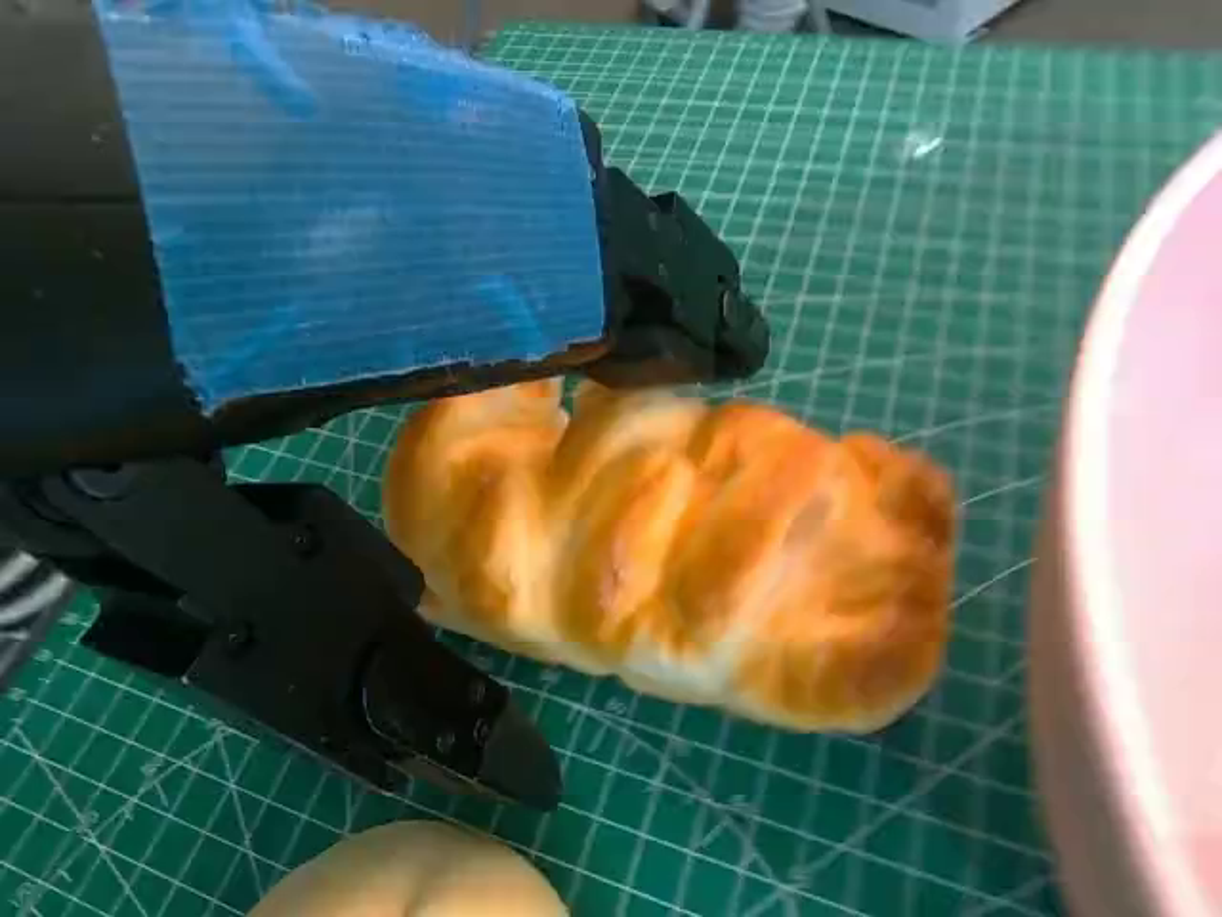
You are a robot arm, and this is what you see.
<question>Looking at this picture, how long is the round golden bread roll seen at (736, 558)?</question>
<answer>11.0 centimetres</answer>
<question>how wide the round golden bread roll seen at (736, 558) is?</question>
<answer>5.8 centimetres</answer>
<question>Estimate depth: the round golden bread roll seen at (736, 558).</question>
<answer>13.0 centimetres</answer>
